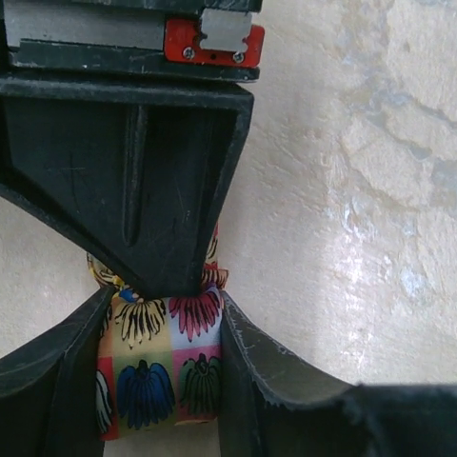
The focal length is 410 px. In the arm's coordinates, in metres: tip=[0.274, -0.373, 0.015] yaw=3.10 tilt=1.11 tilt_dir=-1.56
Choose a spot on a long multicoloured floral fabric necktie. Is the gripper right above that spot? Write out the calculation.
Long multicoloured floral fabric necktie: at (158, 368)
Where the gripper would land: (168, 300)
Gap right in the picture ≈ 0.002 m
Gap up in the picture ≈ -0.023 m
Picture right, in the arm's axes = (cos(yaw), sin(yaw)) = (cos(3.10), sin(3.10)) = (-0.999, 0.042)
Picture up, in the arm's axes = (-sin(yaw), cos(yaw)) = (-0.042, -0.999)
Move = gap right * picture right + gap up * picture up = 0.002 * (-0.999, 0.042) + (-0.023) * (-0.042, -0.999) = (-0.001, 0.023) m
New position = tip + move = (0.274, -0.373) + (-0.001, 0.023) = (0.273, -0.350) m
Distance to move = sqrt((-0.001)^2 + 0.023^2) = 0.023 m
Lined up (within 0.02 m)? 0.023 >= 0.02, so no
